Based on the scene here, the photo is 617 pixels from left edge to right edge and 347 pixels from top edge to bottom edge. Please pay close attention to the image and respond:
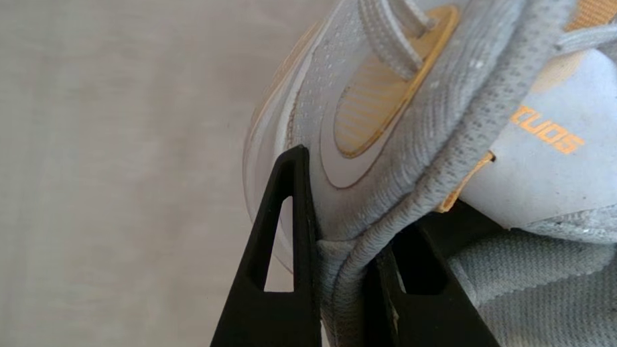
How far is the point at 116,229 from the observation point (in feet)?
1.28

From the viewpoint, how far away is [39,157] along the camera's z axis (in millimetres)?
350

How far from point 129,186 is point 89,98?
3.24 inches

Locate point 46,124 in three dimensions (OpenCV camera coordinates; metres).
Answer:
(-0.209, -0.039, 0.340)

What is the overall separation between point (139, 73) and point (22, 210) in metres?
0.16

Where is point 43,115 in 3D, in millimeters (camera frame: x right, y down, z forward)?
(-210, -46, 337)

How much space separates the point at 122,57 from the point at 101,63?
17mm

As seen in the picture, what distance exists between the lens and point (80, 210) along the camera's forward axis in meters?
0.38

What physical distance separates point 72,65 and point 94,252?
17.0 centimetres

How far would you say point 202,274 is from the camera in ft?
1.39

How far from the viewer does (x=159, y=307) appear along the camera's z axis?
42.8 cm

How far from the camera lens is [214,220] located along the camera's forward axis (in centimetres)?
40.7

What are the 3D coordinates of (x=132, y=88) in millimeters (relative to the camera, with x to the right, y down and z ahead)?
(-141, -68, 344)

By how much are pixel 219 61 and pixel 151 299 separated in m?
0.24

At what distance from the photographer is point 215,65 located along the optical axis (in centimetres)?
35.4

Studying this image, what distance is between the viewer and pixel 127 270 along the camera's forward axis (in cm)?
40.7

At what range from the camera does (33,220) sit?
14.63 inches
